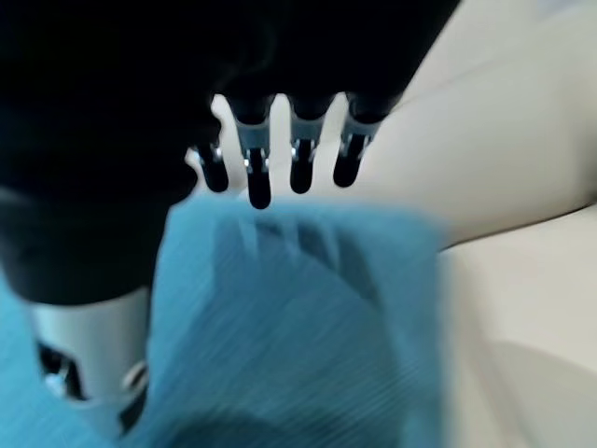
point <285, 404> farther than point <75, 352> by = 0.068 m
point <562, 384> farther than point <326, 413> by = 0.046 m
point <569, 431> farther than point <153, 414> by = 0.030 m
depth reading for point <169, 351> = 0.139 m
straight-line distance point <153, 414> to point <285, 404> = 0.056 m
